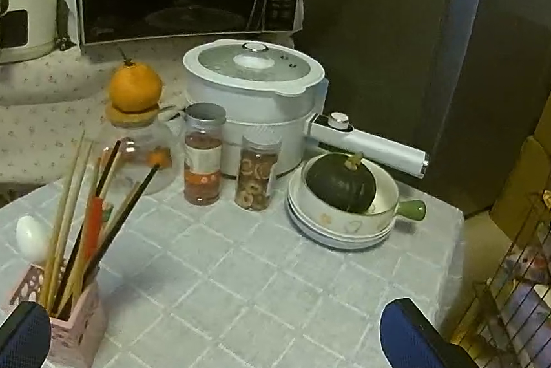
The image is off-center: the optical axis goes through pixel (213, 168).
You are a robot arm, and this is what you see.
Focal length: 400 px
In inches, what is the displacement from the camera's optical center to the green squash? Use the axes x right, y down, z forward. [6.4, -0.7, 20.5]
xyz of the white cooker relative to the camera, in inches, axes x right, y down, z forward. [3.0, -5.6, 21.6]
